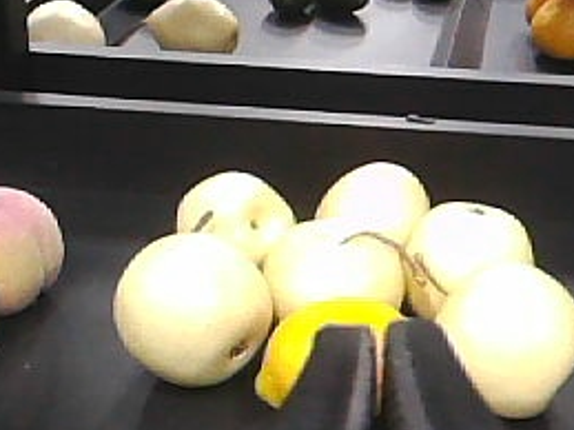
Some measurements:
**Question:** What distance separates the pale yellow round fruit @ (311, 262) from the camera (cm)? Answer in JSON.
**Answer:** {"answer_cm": 61.7}

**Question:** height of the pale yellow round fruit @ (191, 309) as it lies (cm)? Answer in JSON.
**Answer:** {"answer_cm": 7.5}

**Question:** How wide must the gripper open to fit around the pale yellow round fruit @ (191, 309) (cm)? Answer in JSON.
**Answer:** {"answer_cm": 8.3}

